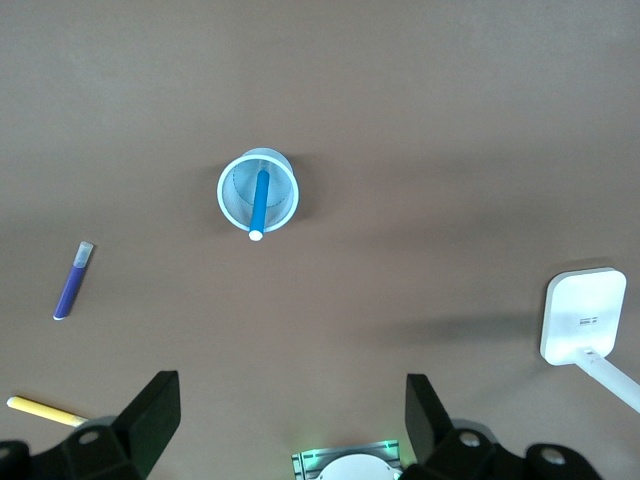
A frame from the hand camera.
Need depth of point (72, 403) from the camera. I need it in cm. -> 63.2
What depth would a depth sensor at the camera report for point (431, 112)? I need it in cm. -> 51.1
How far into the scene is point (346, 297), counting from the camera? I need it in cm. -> 59.8
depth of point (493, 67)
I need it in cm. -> 49.6
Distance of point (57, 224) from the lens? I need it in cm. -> 52.9
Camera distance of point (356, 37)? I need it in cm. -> 47.4
